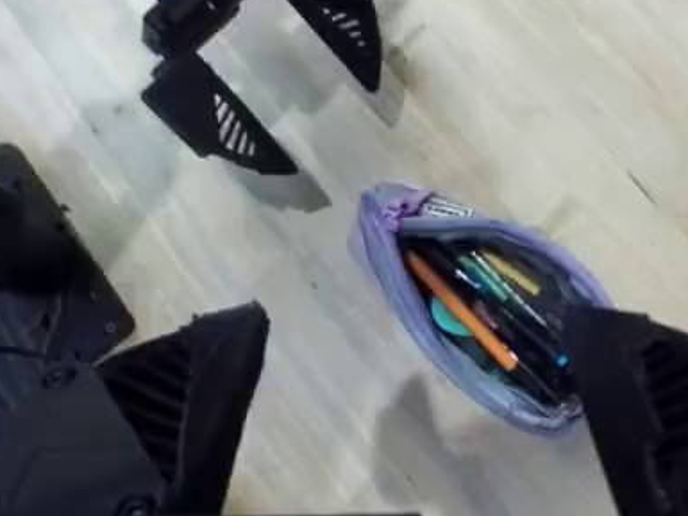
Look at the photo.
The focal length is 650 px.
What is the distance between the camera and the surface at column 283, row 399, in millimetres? 508 mm
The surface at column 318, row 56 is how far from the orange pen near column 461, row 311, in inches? 9.9 in
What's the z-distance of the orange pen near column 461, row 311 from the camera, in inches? 17.7 in
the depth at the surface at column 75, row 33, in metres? 0.603 m
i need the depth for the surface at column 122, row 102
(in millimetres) 582 mm
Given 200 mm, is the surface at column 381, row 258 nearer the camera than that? No
